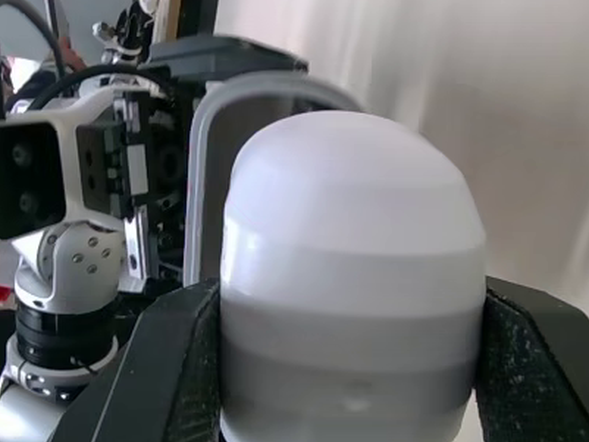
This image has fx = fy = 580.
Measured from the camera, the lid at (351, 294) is 3.0 in away.
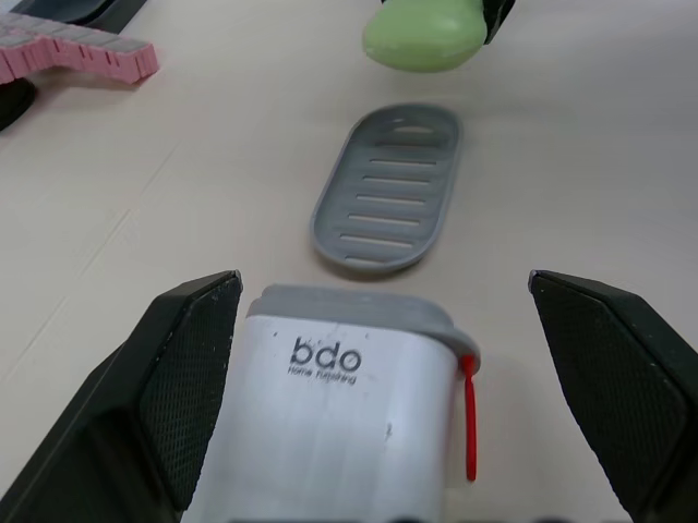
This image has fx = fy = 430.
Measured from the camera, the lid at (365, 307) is 4.9 in away.
